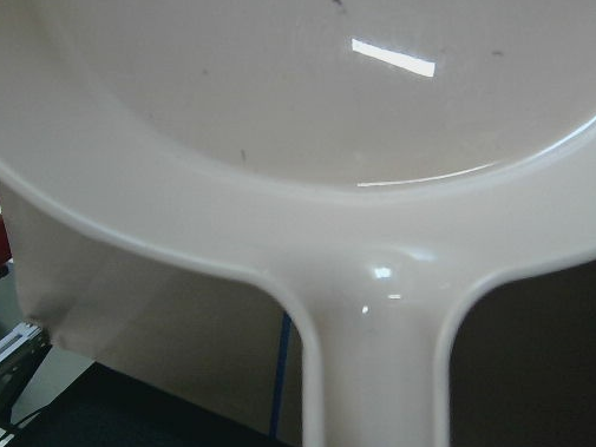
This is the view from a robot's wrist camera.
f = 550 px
- Find the distance between the spot at pixel (x=27, y=184) and the camera. Report lengths in inches. Spell it out.
- Five inches.
- What distance separates the spot at pixel (x=470, y=117) from the camera? Report lengths in inches. Spell it out.
- Six inches.
- Would you say the spot at pixel (x=395, y=206) is behind the spot at pixel (x=105, y=406), depth-wise, from the camera's view? Write 1 for yes and 0 for no.
- 0
- Depth reading at the spot at pixel (x=421, y=19)? Report lengths in inches. Spell it out.
- Six inches.
- What's the distance to the spot at pixel (x=531, y=156) from the camera position? Report lengths in inches. Spell it out.
- Six inches.
- In this picture, how far from the camera is the spot at pixel (x=191, y=162)? Report lengths in inches. Spell it out.
- Seven inches.
- Distance of the spot at pixel (x=531, y=156) relative to the spot at pixel (x=191, y=162)? Report lengths in inches. Spell it out.
- Four inches.
